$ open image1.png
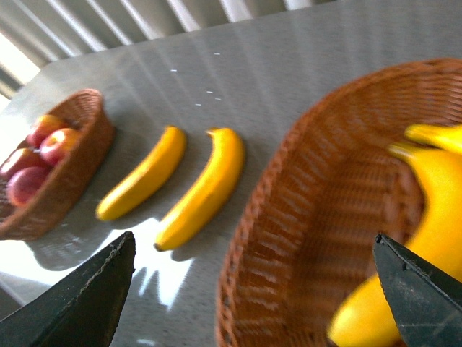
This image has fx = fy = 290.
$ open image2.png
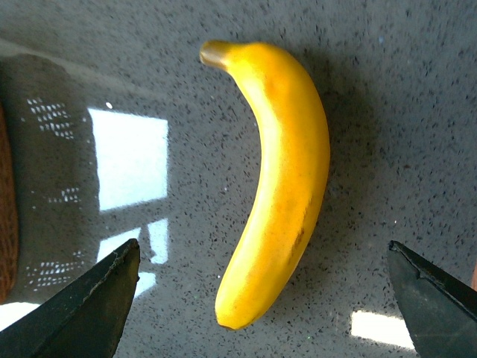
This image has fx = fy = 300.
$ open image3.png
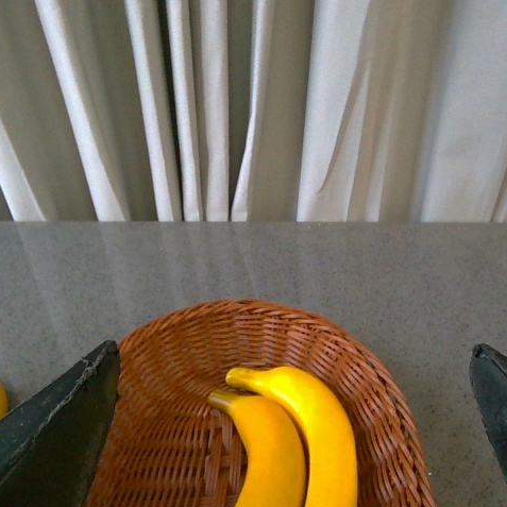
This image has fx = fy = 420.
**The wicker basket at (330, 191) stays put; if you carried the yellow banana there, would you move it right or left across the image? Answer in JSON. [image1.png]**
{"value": "right"}

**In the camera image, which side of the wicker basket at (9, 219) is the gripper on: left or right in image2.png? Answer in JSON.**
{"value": "right"}

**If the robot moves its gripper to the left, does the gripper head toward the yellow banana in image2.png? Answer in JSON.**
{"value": false}

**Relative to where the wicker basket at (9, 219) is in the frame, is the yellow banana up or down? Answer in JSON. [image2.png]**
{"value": "up"}

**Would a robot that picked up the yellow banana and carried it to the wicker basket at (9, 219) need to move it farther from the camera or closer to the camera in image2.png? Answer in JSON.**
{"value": "farther"}

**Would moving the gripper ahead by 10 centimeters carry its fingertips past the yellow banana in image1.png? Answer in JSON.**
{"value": false}

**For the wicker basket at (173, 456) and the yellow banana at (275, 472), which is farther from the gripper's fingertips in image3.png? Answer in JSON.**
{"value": "wicker basket"}

